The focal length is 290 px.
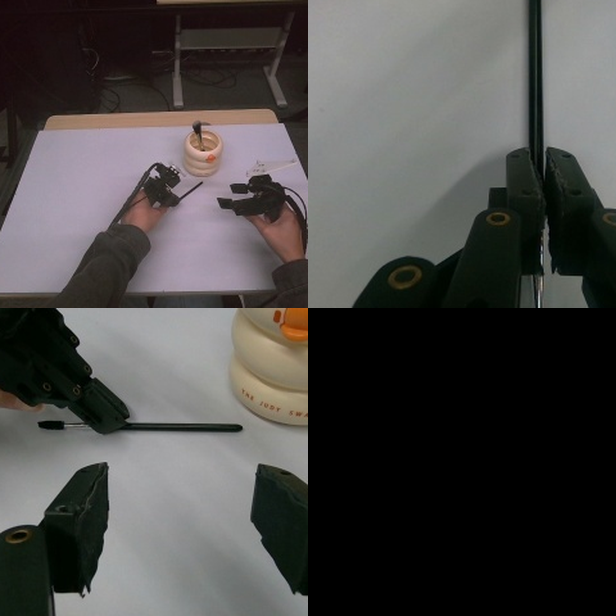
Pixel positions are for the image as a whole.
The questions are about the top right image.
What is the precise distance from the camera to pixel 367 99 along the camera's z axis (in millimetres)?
127

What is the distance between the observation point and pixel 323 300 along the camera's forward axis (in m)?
0.114

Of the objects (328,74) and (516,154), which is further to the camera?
(328,74)

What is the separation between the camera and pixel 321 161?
0.124m

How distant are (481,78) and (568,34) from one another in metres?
0.044

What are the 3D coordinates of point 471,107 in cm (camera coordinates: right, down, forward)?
(0.5, -1.9, 12.1)

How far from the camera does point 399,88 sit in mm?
126

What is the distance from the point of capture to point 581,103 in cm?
11.6

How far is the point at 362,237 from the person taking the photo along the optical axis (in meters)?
0.116

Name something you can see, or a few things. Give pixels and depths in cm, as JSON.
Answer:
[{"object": "thin black brush", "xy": [534, 74], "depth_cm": 12.0}]

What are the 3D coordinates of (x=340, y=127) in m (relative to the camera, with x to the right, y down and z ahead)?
(-0.047, -0.010, 0.126)

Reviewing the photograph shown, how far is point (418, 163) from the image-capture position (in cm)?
11.9

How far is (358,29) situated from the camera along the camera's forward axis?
0.133 meters

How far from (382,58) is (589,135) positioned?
0.093 m

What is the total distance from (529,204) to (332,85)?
0.325 feet

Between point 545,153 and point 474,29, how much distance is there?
0.065 m
